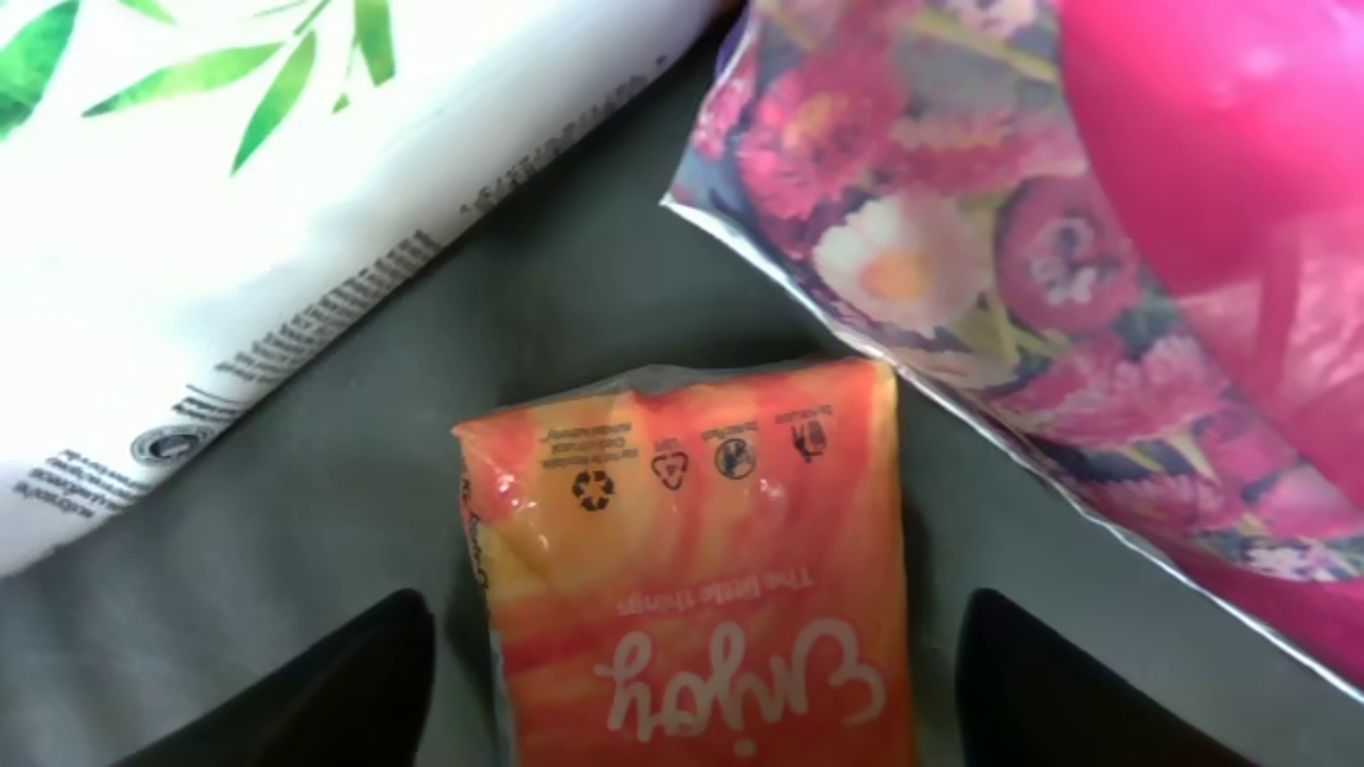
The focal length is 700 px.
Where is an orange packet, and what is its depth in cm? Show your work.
Position in the image: (683, 557)
Opposite edges: (481, 582), (902, 562)
Span in pixels = sqrt((902 - 481)^2 + (582 - 562)^2) = 421 px
Physical span ≈ 5.3 cm
Distance from the camera = focal length * physical span / span in pixels = 700 * 5.3 / 421 = 8.8 cm
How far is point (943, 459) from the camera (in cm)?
11.1
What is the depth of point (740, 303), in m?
0.11
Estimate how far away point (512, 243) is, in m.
0.11
